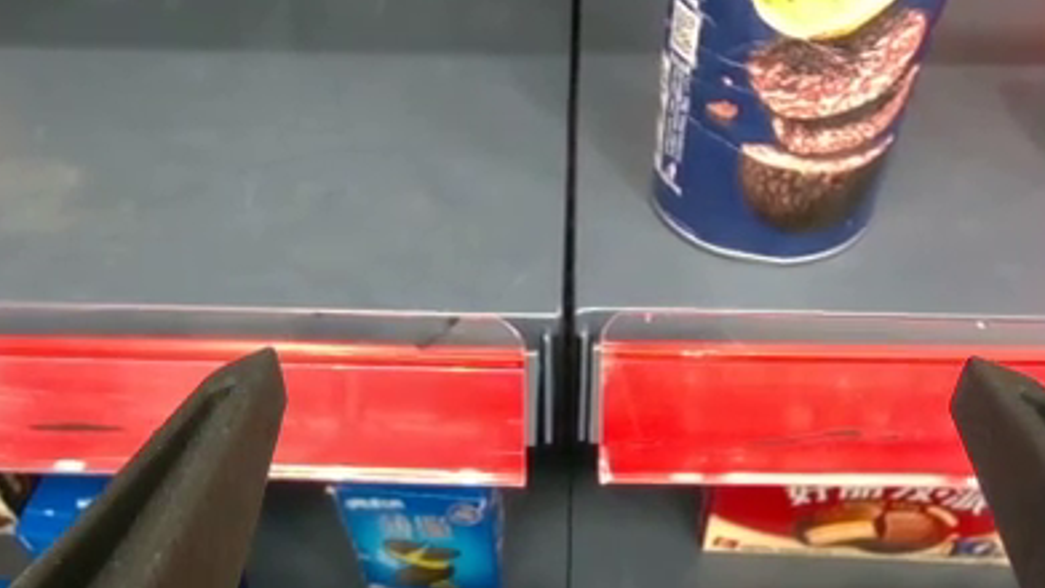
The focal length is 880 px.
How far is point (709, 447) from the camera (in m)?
0.241
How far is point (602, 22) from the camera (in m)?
0.330
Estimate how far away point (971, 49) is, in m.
0.318
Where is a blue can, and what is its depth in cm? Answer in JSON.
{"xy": [808, 6], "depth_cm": 19.3}
